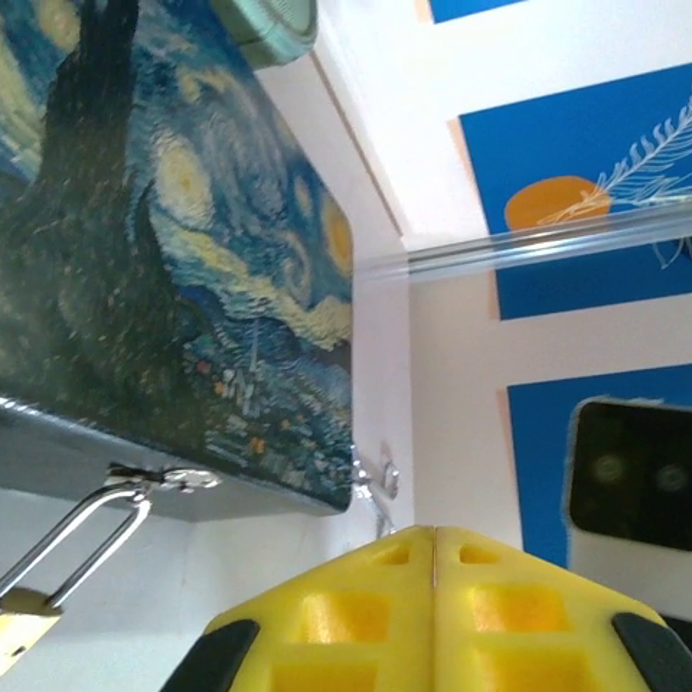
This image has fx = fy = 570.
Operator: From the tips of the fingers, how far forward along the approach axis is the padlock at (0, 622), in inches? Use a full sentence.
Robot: To be level with the padlock at (0, 622), the gripper must still advance 1.8 in.
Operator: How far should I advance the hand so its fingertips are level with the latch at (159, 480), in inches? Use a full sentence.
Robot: The axial distance from the jaws to the latch at (159, 480) is 2.8 in.
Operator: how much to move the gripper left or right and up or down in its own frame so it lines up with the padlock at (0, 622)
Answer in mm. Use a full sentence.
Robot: The sideways and vertical offset from the gripper's axis to the padlock at (0, 622) is 129 mm to the left and 75 mm down.
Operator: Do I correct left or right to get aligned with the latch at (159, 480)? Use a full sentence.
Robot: Measured against the claw, the latch at (159, 480) lies left.
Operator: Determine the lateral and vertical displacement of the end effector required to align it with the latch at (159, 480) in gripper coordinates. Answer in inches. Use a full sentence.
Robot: To center the latch at (159, 480) on the tool axis, the gripper moves 3.4 in to the left and 1.7 in down.
